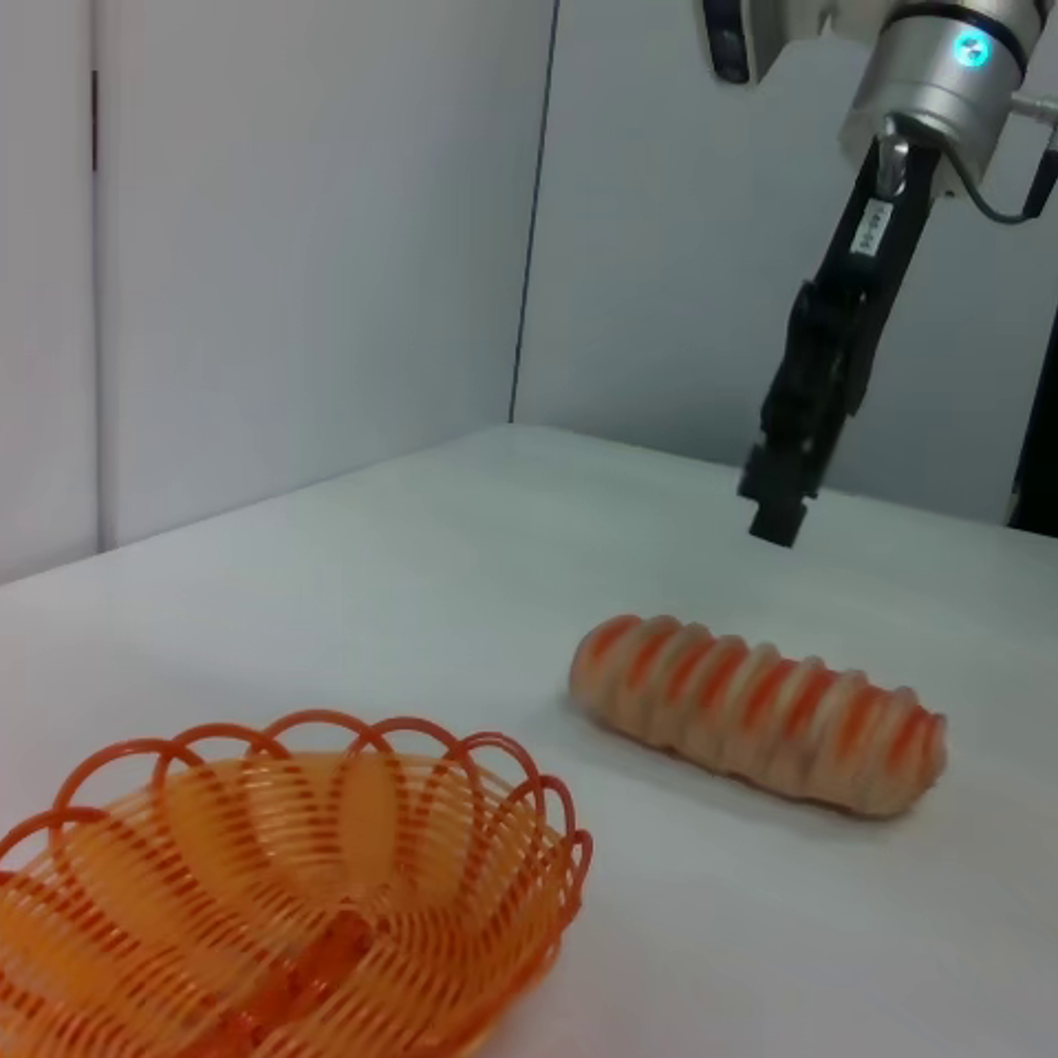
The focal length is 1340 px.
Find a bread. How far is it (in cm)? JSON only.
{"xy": [801, 728], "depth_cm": 48.2}
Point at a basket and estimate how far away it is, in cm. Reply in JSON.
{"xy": [360, 902], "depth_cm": 39.4}
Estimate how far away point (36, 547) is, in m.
0.626
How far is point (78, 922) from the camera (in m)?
0.355
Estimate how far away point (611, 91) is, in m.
0.973
